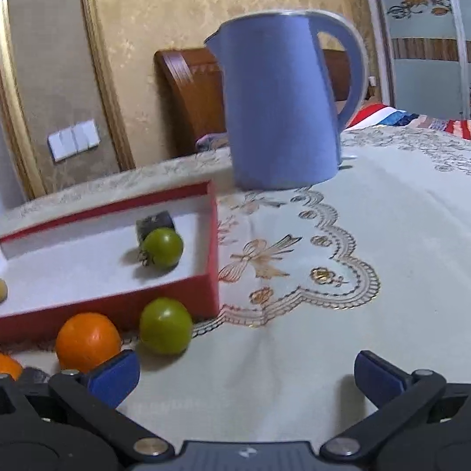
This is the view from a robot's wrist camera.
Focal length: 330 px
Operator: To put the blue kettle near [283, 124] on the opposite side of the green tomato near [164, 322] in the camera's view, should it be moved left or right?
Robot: left
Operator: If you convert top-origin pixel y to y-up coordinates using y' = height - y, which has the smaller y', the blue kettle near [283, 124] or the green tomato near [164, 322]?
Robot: the green tomato
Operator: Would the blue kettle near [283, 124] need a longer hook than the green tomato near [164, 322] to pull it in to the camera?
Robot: yes
